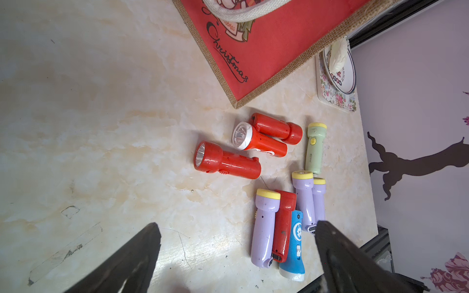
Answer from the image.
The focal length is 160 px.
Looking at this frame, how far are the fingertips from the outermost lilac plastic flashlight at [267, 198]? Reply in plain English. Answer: The fingertips are 0.215 metres from the outermost lilac plastic flashlight at [267, 198].
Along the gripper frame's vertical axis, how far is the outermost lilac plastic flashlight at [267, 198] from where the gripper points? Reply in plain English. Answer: The up/down move of the end effector in its own frame that lines it up with the outermost lilac plastic flashlight at [267, 198] is 0.135 metres down.
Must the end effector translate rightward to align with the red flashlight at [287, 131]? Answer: yes
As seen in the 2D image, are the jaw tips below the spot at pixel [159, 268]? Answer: No.
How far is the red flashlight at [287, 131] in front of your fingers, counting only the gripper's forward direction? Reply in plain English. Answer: Looks like 0.262 metres.
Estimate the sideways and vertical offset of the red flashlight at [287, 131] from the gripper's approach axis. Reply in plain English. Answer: In gripper coordinates, pointing the fingers straight at the red flashlight at [287, 131] calls for a shift of 0.110 metres right and 0.056 metres down.
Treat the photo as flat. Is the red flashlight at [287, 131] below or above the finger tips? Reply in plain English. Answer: The red flashlight at [287, 131] appears above the finger tips in the photo.
